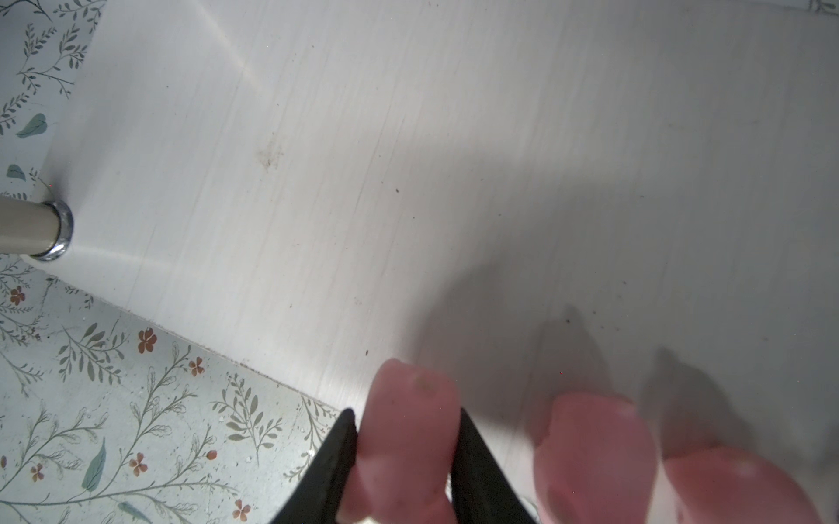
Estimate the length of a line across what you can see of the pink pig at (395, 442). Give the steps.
Actual size ≈ 2.6 cm
Opposite edges: (357, 441), (455, 444)
Size in the image = √((455 - 357)² + (444 - 441)²) = 98 px
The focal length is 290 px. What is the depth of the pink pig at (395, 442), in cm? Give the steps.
Depth = focal length · actual size / size in the image = 290 · 2.6 / 98 = 7.7 cm
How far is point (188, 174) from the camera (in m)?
0.146
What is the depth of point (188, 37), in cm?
15.4
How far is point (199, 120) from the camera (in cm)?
14.8
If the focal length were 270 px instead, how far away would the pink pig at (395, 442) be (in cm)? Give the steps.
Depth = focal length · actual size / size in the image = 270 · 2.6 / 98 = 7.2 cm
